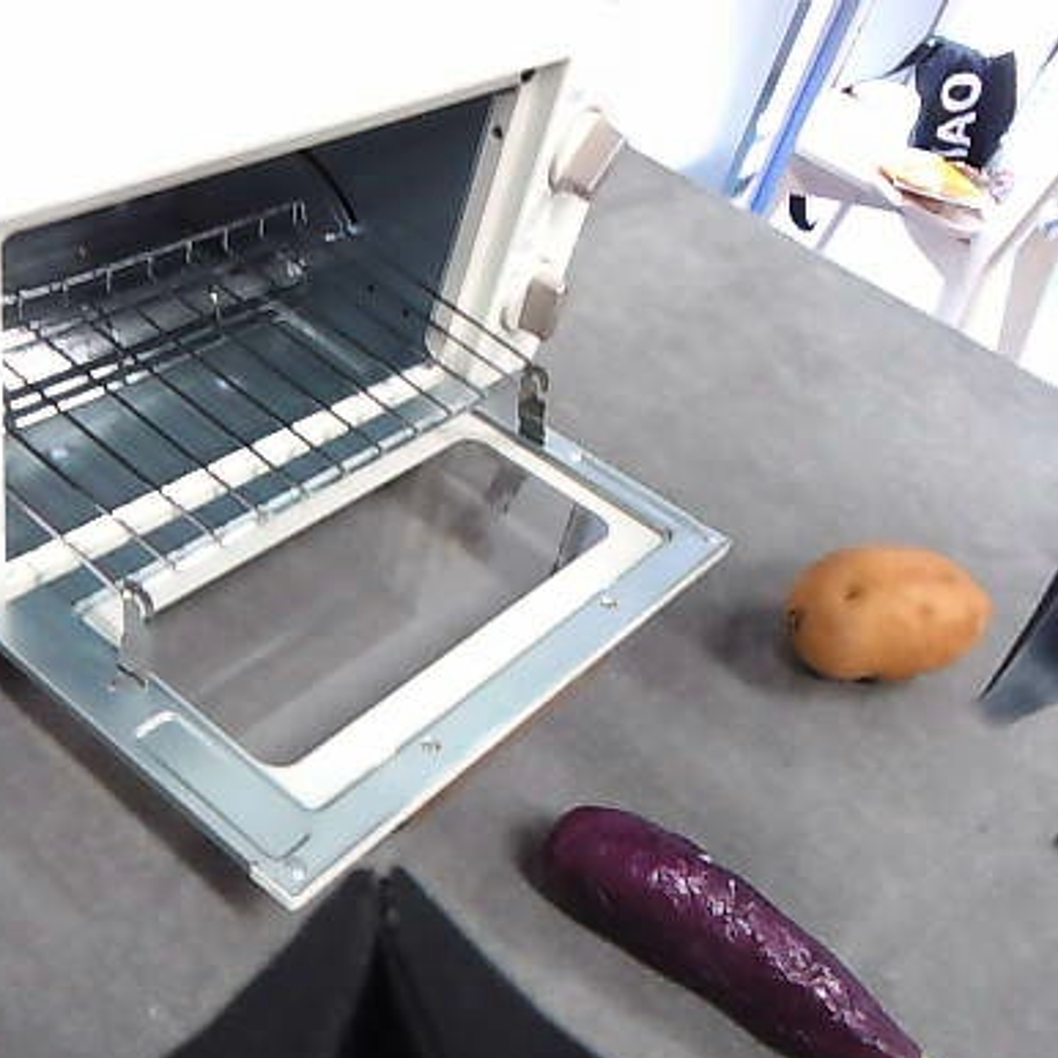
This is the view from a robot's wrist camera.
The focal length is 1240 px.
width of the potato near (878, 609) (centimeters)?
6 cm
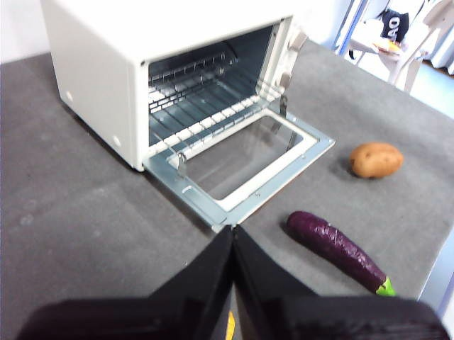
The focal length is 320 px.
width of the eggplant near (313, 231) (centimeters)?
4 cm
